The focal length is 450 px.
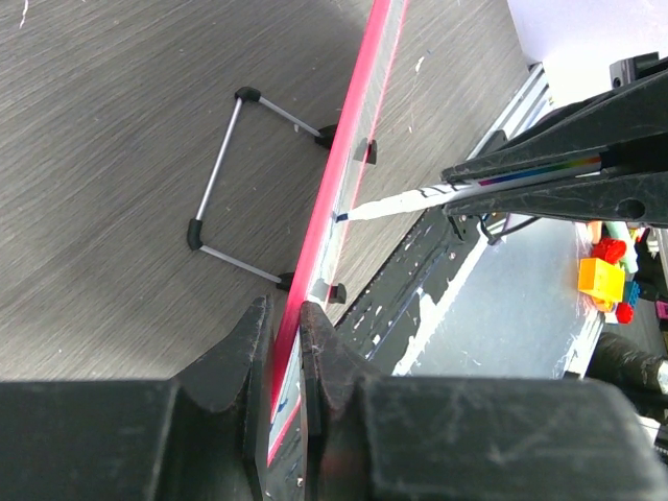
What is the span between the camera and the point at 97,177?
31.9cm

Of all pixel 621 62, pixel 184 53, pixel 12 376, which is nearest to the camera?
pixel 621 62

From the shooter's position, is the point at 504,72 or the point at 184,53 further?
the point at 504,72

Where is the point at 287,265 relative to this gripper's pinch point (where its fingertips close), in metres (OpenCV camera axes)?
(-0.030, -0.004, 0.295)

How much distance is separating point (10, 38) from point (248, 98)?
18.8 cm

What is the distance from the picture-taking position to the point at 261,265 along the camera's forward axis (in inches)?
16.59

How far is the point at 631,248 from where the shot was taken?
1024mm

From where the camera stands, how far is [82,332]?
12.27 inches

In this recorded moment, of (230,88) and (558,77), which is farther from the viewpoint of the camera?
(558,77)

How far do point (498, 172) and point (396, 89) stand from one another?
379 millimetres

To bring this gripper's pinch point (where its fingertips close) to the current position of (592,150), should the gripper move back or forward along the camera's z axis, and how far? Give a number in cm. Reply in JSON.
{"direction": "forward", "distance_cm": 3.8}

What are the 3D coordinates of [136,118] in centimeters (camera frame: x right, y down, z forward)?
(-15.5, -10.3, 33.8)

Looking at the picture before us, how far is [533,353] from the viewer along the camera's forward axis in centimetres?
82.1

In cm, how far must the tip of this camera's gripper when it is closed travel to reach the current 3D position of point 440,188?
11.3

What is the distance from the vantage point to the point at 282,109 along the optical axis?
0.44 metres

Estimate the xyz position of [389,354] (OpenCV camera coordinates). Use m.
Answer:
(0.065, 0.125, 0.549)

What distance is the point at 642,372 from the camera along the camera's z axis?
298.7 cm

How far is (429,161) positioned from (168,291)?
0.39 m

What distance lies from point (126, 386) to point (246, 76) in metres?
0.42

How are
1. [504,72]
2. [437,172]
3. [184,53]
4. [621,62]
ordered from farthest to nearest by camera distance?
[504,72] → [437,172] → [184,53] → [621,62]

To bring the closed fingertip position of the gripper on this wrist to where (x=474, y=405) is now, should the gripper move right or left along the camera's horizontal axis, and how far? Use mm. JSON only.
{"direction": "right", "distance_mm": 27}

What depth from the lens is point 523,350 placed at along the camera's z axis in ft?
2.60

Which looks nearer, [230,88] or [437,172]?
[230,88]

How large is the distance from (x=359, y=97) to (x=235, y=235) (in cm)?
26.1

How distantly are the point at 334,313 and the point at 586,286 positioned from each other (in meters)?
0.69

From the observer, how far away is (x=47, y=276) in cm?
29.5

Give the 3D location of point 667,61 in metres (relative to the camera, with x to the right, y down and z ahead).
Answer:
(0.137, -0.078, 0.200)
